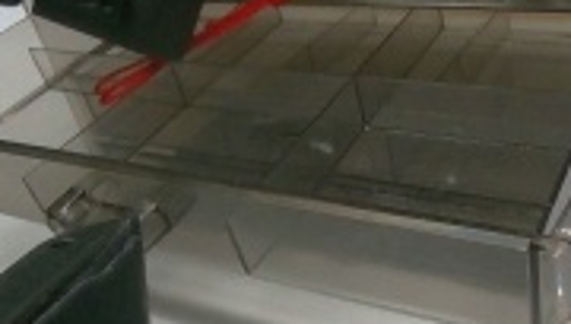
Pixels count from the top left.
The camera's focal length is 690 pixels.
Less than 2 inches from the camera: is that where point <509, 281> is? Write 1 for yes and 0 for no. 0
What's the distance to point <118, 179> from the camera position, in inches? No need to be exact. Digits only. 7
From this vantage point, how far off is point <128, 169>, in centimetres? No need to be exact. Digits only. 17
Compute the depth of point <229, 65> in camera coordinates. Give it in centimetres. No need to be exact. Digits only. 25
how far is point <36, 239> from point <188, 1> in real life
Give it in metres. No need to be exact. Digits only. 0.18
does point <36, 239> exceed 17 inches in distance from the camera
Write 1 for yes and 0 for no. 0
